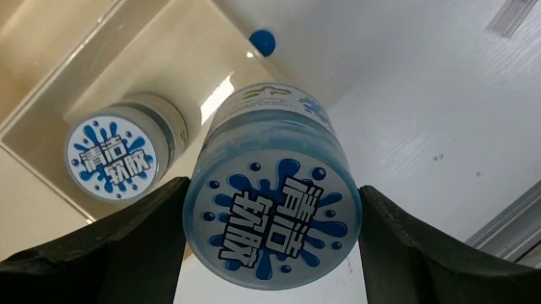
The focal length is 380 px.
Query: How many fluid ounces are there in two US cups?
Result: There are 16 US fluid ounces in two US cups.
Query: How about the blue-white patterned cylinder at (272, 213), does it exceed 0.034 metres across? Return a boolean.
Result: true
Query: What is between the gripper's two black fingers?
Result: A container with a blue-and-white lid
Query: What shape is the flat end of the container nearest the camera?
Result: Round
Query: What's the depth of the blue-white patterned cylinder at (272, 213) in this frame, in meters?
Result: 0.126 metres
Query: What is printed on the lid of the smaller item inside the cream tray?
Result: It has dark characters over a blue paint-splash design on a white background.
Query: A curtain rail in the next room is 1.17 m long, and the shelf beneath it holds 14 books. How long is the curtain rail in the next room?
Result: 1.17 m
